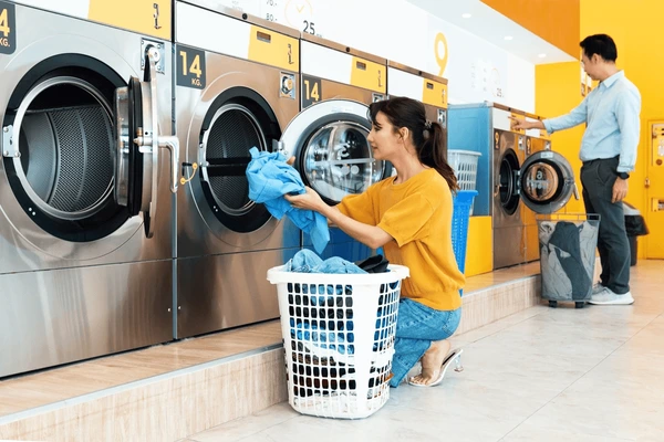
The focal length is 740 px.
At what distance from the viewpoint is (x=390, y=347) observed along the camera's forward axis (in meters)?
2.46

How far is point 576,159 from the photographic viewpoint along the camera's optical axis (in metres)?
7.46

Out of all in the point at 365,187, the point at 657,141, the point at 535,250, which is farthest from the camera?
the point at 657,141

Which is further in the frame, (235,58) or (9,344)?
(235,58)

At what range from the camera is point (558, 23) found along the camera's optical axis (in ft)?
22.1

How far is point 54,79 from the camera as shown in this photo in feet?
7.16

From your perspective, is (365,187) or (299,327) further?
(365,187)

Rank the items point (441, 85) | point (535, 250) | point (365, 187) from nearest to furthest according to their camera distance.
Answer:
1. point (365, 187)
2. point (441, 85)
3. point (535, 250)

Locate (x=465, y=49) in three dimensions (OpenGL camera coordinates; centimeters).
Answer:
(111, 143, -613)

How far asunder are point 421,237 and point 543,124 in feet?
9.34

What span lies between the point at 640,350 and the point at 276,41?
2.12 meters

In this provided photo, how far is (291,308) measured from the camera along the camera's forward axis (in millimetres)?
2355

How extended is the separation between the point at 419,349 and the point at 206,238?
89 cm

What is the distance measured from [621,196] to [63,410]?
3.71 metres

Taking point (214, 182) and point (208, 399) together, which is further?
point (214, 182)

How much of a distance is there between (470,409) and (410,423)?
26 centimetres

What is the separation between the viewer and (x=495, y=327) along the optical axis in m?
3.97

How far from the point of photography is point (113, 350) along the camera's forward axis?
7.80 feet

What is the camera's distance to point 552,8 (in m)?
6.63

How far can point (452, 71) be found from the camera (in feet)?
19.4

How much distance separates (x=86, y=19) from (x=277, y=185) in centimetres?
78

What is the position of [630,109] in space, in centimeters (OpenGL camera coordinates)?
(183, 68, -453)

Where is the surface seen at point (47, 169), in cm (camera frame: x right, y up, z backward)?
(-88, 16, -229)
